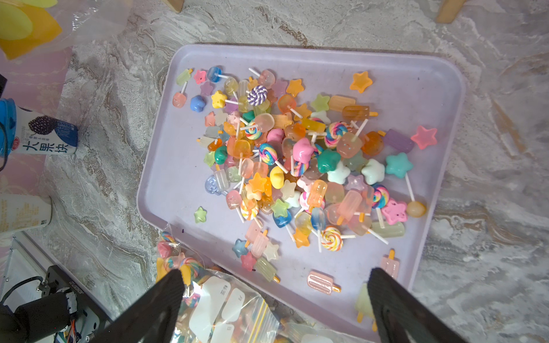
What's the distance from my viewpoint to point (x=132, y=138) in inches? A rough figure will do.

14

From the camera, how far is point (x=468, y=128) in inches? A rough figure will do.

7

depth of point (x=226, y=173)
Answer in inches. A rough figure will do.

11

